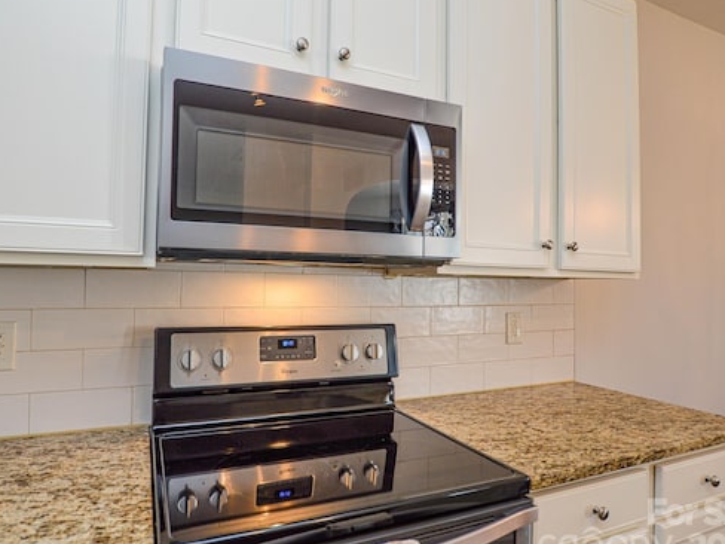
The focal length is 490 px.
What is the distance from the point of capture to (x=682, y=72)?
250 cm

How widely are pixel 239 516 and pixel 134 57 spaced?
0.93 m

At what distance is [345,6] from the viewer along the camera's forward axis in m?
1.22

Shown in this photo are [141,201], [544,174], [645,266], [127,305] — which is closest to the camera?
[141,201]

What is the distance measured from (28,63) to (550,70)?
1430 mm

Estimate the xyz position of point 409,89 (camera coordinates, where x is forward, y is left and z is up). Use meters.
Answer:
(1.32, -0.12, 0.48)

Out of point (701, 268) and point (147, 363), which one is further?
point (701, 268)

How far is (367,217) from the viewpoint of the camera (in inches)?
46.4

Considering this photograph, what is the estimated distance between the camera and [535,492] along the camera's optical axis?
1.10m

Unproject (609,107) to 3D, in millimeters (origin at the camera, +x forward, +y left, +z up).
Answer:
(1713, -822, 550)

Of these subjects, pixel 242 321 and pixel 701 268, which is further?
pixel 701 268

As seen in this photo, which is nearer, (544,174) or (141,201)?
(141,201)

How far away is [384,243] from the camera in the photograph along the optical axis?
119 centimetres

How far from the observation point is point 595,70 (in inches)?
66.1

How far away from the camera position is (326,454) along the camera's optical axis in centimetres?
115

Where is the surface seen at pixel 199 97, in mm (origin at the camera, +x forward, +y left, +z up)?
(1002, 341, 365)

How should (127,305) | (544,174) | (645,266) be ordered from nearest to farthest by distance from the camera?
(127,305)
(544,174)
(645,266)

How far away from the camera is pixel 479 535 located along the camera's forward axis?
3.12ft

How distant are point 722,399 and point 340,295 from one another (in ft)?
7.39

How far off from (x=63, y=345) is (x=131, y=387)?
0.66 ft

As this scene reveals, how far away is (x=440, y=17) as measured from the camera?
1.38 metres

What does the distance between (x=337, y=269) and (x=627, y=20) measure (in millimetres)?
1342

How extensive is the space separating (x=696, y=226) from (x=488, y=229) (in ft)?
5.46
